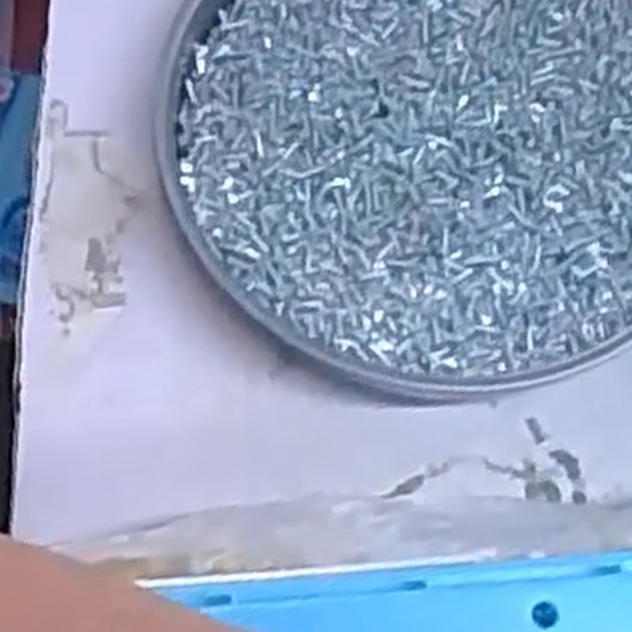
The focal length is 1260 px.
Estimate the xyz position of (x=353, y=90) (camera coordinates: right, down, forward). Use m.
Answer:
(0.009, -0.056, 0.307)

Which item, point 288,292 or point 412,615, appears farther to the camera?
point 288,292

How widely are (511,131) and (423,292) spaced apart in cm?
5.1

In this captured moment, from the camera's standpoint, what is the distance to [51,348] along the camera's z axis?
29.8 centimetres

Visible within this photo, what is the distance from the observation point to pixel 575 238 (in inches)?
11.78

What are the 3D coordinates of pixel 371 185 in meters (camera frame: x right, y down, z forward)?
(0.013, -0.032, 0.305)

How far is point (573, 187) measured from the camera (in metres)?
0.31

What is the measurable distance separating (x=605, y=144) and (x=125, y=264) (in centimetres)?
12.2

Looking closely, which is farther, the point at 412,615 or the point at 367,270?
the point at 367,270

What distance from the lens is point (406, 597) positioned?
0.744ft

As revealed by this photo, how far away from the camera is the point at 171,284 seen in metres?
0.30

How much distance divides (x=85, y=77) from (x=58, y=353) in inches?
2.92

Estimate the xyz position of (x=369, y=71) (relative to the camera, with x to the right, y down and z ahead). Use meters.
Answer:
(0.013, -0.061, 0.309)

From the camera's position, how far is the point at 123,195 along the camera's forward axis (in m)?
0.31

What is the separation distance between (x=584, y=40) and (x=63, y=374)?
0.502 feet

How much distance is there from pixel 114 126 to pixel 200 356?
2.57 inches

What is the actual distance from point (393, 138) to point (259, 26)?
1.77 inches

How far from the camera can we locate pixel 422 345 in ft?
0.94

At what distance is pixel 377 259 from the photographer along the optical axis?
298 mm

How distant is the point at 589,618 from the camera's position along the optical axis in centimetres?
22.4
